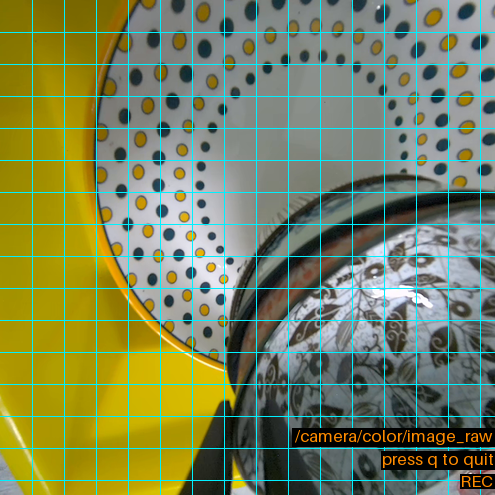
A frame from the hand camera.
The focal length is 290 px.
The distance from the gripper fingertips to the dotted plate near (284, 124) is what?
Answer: 0.122 m
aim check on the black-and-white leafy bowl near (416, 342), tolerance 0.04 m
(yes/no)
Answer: no
